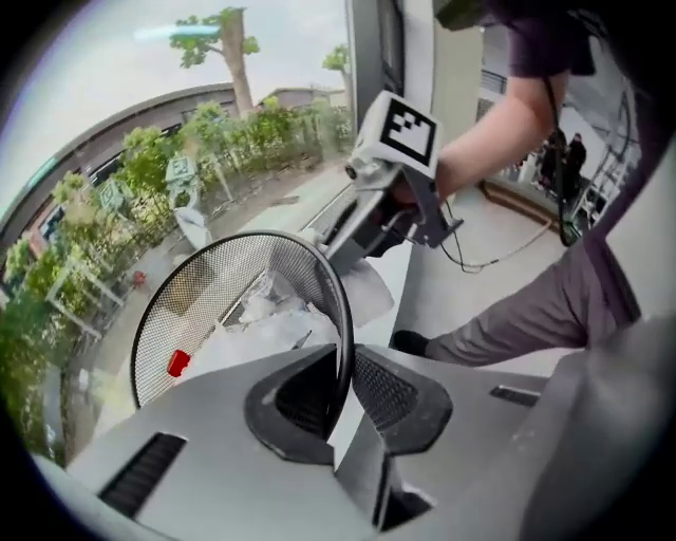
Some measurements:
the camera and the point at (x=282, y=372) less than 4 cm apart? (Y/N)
N
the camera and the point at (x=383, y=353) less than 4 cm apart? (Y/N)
N
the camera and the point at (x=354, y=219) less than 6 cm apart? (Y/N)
N
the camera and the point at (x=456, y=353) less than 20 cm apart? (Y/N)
N
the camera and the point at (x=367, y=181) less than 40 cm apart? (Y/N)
Y
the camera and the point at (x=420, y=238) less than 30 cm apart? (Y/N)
Y
